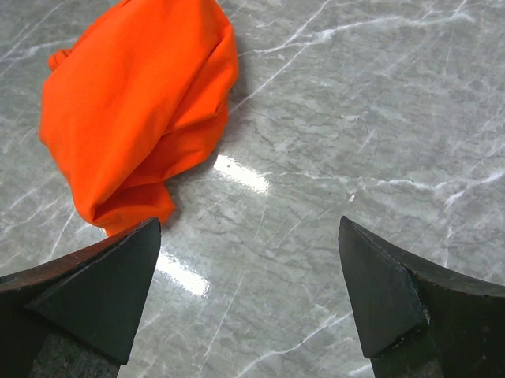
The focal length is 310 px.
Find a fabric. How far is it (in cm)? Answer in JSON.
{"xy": [136, 110], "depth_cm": 27.6}
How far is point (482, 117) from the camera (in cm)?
29.6
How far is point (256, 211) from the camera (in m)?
0.312
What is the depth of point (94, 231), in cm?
33.7
